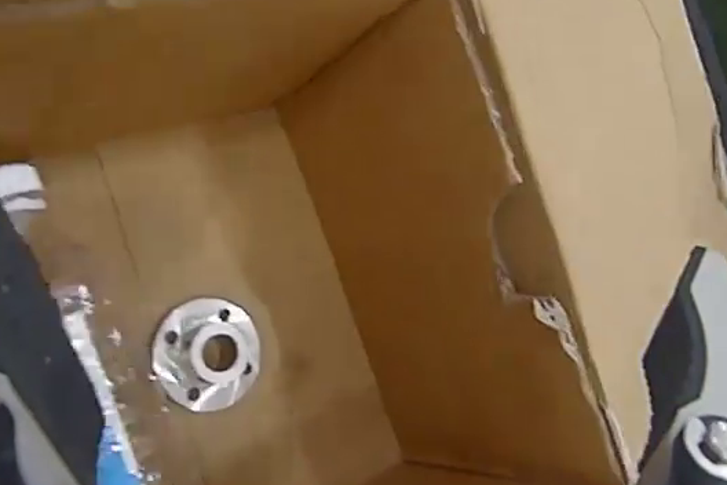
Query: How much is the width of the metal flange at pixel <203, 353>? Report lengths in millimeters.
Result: 54 millimeters
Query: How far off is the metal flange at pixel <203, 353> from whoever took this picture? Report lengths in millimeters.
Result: 328 millimeters
